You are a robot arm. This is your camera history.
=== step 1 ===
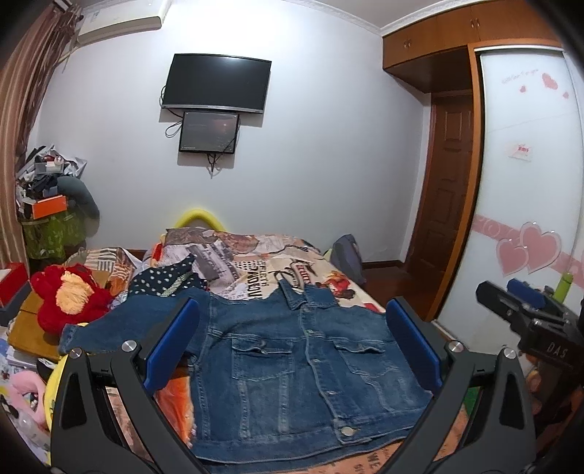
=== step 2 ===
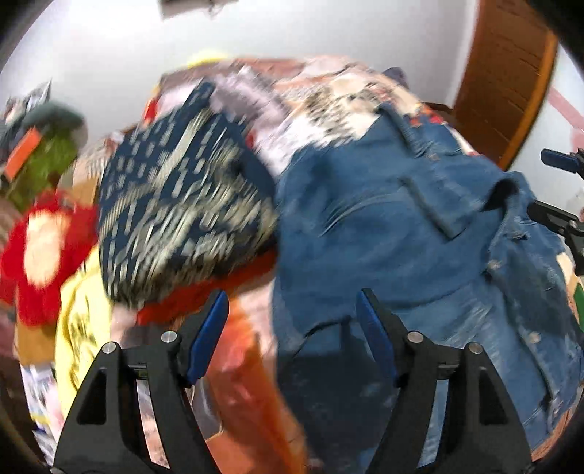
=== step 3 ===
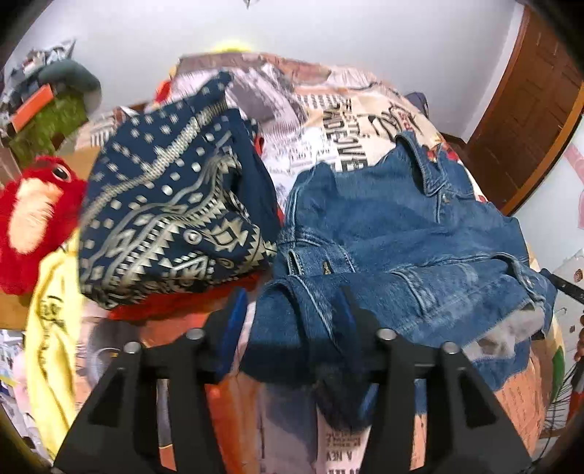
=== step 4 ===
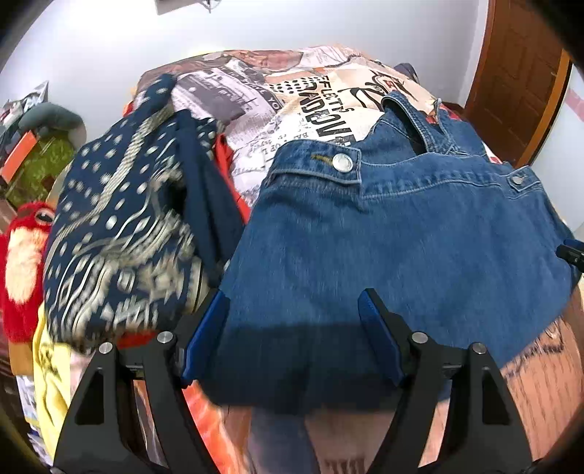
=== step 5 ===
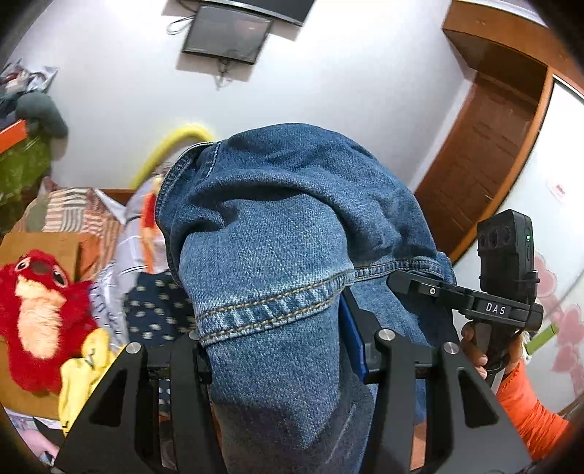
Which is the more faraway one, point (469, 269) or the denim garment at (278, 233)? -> Point (469, 269).
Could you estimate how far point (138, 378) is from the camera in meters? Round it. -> About 0.05m.
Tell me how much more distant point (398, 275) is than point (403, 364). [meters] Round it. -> About 0.10m.
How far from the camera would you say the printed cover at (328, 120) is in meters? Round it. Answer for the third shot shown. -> About 0.41m.
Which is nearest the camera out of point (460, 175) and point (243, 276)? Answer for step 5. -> Point (243, 276).
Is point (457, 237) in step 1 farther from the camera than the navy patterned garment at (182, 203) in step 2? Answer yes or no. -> Yes.
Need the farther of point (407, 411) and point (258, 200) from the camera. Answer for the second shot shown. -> Point (258, 200).
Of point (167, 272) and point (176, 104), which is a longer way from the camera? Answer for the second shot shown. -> Point (176, 104).
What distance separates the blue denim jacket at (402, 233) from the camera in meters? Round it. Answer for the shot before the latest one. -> About 0.15m.
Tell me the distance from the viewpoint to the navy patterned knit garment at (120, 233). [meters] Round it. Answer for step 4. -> About 0.13m.
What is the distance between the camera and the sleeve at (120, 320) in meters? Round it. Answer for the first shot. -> About 0.35m.
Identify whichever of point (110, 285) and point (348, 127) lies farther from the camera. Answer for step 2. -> Point (348, 127).
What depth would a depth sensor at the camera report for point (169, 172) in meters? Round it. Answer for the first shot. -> About 1.37m.
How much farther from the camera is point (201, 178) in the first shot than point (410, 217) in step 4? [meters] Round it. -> 1.30m.
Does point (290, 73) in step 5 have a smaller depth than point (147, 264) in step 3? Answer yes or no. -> No.
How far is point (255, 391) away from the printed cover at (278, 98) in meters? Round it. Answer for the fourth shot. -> About 0.44m.
